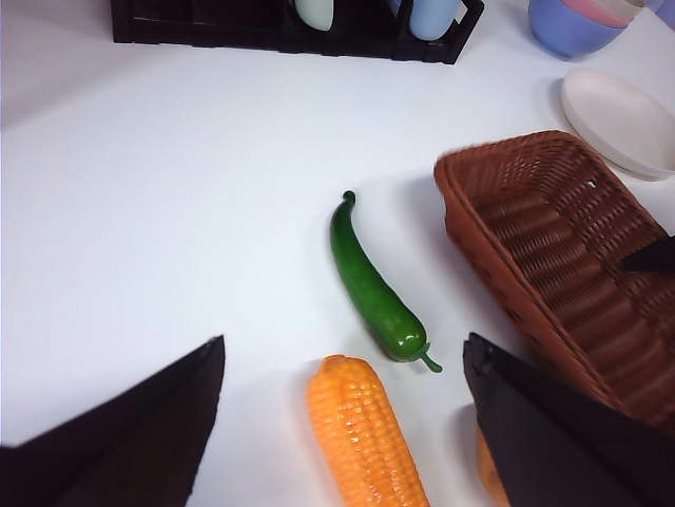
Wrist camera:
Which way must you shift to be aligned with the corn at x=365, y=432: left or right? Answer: right
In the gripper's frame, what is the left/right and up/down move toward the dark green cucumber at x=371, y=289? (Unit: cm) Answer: 2 right, then 8 down
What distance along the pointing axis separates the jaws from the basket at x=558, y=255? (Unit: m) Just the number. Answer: 0.30
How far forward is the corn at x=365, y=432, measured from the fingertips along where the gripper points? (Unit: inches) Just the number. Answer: 4
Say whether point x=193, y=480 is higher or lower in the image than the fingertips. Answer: lower
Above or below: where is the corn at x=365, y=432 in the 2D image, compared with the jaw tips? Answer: below
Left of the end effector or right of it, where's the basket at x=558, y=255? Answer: right
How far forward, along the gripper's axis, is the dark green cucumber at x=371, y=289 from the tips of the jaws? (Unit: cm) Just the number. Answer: 20
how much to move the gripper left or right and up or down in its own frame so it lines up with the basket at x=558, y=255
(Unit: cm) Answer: 20 right, then 8 down
